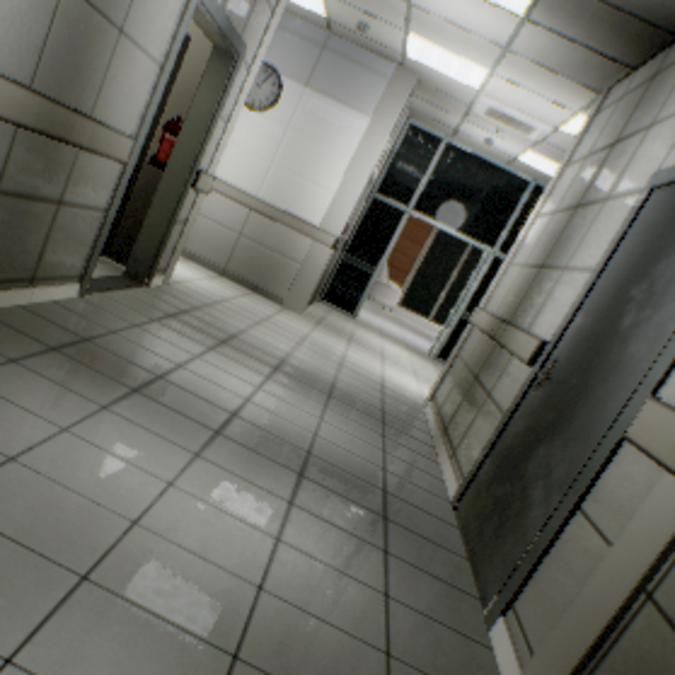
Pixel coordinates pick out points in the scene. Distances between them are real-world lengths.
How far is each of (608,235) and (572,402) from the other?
5.14 ft

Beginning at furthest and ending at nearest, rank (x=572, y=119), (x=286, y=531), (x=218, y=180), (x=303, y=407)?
(x=218, y=180) → (x=572, y=119) → (x=303, y=407) → (x=286, y=531)

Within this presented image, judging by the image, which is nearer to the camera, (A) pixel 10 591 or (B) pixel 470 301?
(A) pixel 10 591

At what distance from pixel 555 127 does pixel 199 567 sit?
8798 mm

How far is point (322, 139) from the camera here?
10.9 m

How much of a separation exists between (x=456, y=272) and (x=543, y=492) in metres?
24.1

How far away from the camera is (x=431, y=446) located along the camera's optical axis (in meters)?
6.62

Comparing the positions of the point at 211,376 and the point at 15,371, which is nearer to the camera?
the point at 15,371

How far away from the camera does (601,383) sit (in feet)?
12.3

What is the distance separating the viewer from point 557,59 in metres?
7.85

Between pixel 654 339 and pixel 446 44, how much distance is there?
628 cm

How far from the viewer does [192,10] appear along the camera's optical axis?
5436 mm

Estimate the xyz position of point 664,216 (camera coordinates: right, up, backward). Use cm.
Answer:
(155, 53, -428)

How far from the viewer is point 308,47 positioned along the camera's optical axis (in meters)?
10.9

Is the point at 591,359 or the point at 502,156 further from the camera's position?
the point at 502,156

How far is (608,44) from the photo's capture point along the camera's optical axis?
274 inches

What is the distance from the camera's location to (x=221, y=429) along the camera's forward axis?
4176 millimetres

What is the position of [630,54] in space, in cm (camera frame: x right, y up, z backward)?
(216, 207, -696)

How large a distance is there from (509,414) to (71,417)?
2.74m

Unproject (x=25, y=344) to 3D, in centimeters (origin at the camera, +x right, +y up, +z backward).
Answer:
(-164, -4, -392)

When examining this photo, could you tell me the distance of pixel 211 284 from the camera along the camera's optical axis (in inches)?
386

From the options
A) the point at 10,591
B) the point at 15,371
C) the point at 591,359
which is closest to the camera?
the point at 10,591

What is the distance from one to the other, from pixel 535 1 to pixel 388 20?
2.60m
